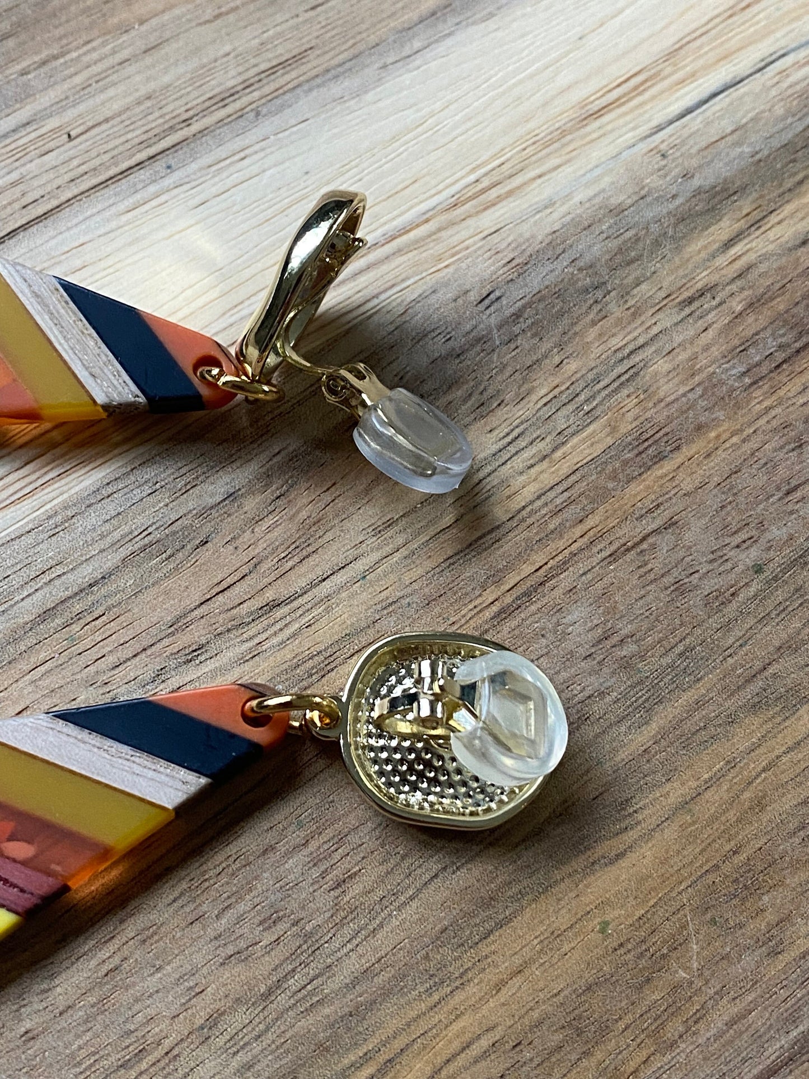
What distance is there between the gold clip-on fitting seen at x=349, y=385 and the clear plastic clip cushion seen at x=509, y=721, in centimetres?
2.8 centimetres
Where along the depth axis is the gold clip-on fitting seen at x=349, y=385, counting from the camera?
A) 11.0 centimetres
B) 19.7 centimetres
A
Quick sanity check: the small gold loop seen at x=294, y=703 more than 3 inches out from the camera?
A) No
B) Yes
B
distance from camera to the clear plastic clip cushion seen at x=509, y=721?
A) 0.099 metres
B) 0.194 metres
A
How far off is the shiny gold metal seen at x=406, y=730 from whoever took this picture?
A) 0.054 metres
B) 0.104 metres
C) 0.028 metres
B
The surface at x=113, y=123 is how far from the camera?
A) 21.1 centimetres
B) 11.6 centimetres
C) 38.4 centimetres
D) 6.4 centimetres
B
